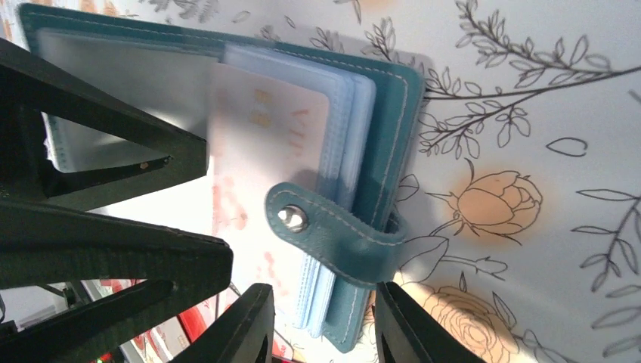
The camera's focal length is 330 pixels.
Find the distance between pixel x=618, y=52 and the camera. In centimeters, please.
About 6 cm
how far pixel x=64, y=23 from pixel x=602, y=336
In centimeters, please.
About 18 cm
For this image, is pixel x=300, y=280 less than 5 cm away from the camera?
No
